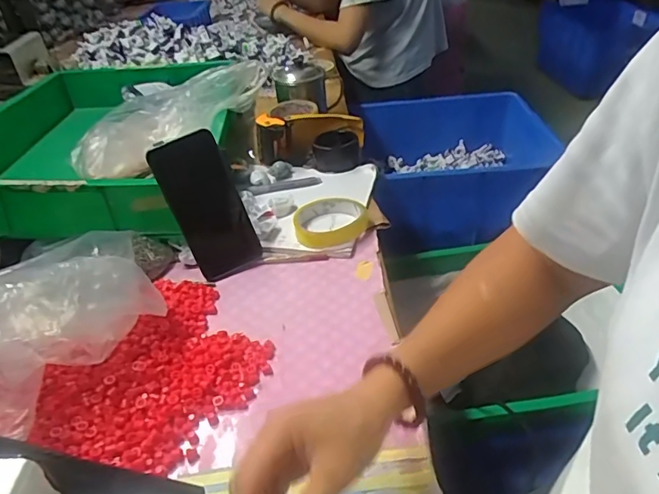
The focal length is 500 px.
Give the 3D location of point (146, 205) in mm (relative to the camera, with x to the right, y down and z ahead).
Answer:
(-230, -52, 633)

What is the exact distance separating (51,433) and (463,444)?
558 millimetres

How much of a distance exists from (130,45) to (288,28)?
1.600 feet

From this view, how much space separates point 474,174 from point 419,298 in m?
0.330

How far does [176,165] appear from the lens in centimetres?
64.6

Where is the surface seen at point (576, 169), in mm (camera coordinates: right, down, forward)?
(141, -44, 288)

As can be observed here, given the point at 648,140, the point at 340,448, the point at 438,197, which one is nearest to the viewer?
the point at 648,140

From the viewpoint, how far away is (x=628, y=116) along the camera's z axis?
0.250m

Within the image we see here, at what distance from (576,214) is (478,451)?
1.837 ft

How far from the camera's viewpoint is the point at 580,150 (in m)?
0.284

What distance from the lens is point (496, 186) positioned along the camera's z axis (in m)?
1.187

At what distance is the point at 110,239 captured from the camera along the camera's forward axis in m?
0.609

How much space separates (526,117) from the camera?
4.794ft

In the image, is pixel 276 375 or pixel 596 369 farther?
pixel 596 369

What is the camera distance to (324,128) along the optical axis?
2.738ft

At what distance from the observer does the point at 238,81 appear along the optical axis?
824mm

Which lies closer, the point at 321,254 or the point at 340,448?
the point at 340,448

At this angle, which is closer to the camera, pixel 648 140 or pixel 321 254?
pixel 648 140

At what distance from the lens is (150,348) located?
1.656 feet

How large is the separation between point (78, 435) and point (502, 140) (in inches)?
53.13

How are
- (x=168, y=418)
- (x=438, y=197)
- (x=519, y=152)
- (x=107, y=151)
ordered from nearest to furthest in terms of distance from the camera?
1. (x=168, y=418)
2. (x=107, y=151)
3. (x=438, y=197)
4. (x=519, y=152)

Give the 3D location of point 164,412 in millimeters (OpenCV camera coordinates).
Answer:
(-146, 147, 448)

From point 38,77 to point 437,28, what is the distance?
3.843ft
